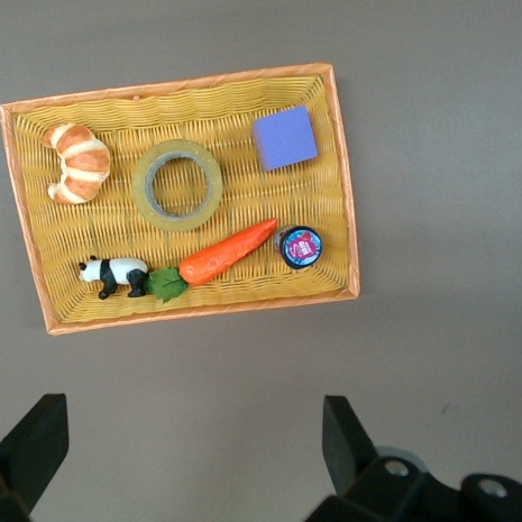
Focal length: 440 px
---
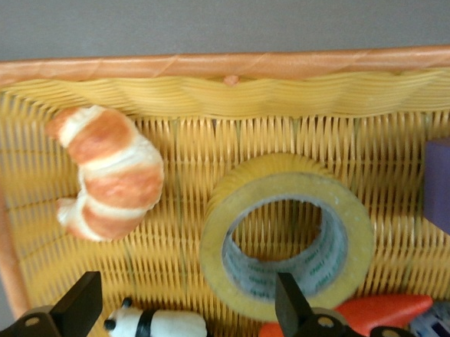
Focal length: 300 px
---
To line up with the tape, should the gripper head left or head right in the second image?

Right

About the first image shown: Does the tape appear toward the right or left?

Left

